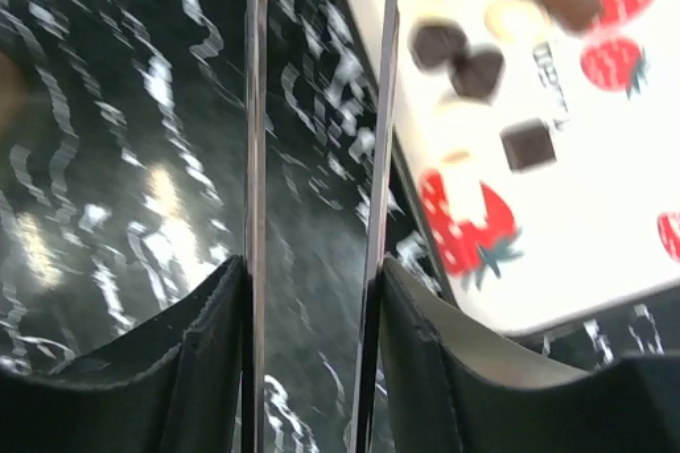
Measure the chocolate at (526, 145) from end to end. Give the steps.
Real size: about 2.8 cm
Edge pixels: (506, 152), (550, 139)
Size in the image = sqrt((550 - 506)^2 + (152 - 139)^2) = 46 px
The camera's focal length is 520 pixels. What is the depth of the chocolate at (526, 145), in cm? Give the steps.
Distance = focal length * real size / size in the image = 520 * 2.8 / 46 = 31.7 cm
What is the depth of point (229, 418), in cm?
11.7
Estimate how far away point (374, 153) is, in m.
0.33
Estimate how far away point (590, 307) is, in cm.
34.0
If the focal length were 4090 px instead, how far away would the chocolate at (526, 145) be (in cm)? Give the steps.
Distance = focal length * real size / size in the image = 4090 * 2.8 / 46 = 249.0 cm
